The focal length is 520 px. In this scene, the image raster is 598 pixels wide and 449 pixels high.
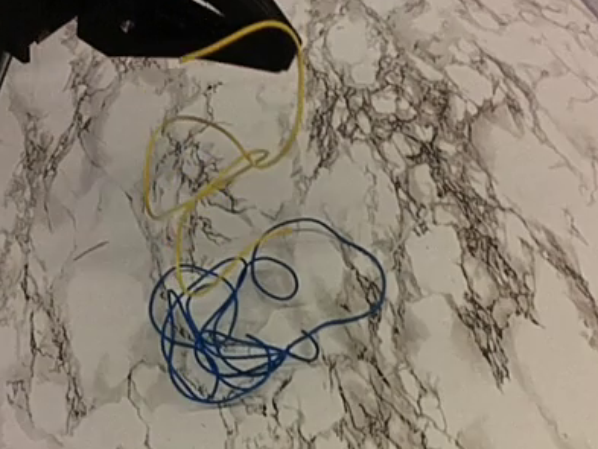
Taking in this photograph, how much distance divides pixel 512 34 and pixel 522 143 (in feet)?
0.588

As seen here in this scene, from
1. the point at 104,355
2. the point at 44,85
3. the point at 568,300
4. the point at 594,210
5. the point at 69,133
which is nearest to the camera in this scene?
the point at 104,355

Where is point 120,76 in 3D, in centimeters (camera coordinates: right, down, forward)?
(-16.6, -14.1, 46.3)

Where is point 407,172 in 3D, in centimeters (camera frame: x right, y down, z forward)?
(8.4, -4.1, 40.2)

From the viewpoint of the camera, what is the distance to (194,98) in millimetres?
445

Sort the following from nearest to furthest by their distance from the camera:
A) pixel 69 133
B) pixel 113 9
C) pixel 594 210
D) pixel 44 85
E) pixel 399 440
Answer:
1. pixel 113 9
2. pixel 399 440
3. pixel 594 210
4. pixel 69 133
5. pixel 44 85

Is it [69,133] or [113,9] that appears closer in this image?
[113,9]

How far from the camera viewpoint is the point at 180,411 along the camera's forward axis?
292mm

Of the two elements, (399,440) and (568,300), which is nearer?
(399,440)

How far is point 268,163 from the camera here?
1.315 feet

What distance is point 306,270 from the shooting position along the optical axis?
35.0 centimetres

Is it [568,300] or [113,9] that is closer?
[113,9]

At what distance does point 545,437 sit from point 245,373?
19.3cm

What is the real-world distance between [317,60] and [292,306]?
0.255m

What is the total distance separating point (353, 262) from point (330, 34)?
0.869ft

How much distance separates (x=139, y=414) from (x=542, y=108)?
431 millimetres

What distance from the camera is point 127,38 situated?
189 mm

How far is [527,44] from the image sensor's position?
52.0 centimetres

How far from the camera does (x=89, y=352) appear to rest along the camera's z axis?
309 mm

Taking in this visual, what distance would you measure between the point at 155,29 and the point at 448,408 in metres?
0.260

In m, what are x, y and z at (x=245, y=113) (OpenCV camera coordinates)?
(-0.044, -0.094, 0.434)

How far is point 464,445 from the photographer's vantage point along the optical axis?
0.284m

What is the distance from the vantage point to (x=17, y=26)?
16.6 cm
